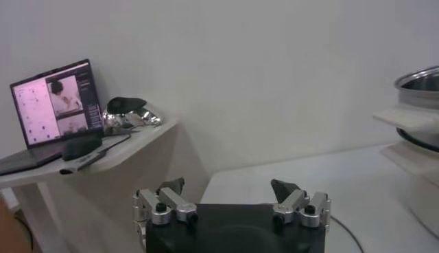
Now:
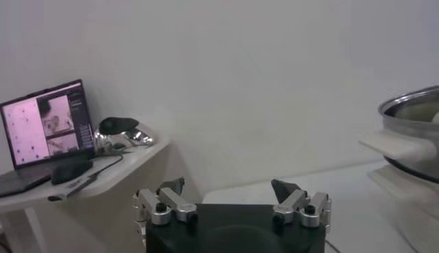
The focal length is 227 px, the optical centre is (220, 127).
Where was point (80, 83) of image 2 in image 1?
[88, 63]
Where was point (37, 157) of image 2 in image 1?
[48, 137]
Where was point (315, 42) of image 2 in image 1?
[327, 17]
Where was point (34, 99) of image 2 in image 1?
[43, 79]
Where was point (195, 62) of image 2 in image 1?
[202, 40]
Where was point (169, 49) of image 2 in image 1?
[175, 27]
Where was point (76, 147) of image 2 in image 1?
[85, 127]
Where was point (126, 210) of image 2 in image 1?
[135, 189]
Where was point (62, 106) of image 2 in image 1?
[70, 86]
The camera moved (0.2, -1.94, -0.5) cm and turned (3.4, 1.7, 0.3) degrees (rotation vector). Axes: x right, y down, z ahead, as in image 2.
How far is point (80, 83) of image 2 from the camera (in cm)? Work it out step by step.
In image 1: (88, 63)
Lens distortion: small
Without the rotation = (88, 63) rotated by (-3.4, -1.7, -0.3) degrees = (81, 77)
Parallax in y = 77 - 83 = -6 px, too small to triangulate
Estimated depth: about 72.6 cm
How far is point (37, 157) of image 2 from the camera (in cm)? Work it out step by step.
In image 1: (48, 137)
Lens distortion: small
Without the rotation = (48, 137) rotated by (-3.4, -1.7, -0.3) degrees = (36, 152)
Parallax in y = 152 - 157 = -5 px, too small to triangulate
Estimated depth: about 77.9 cm
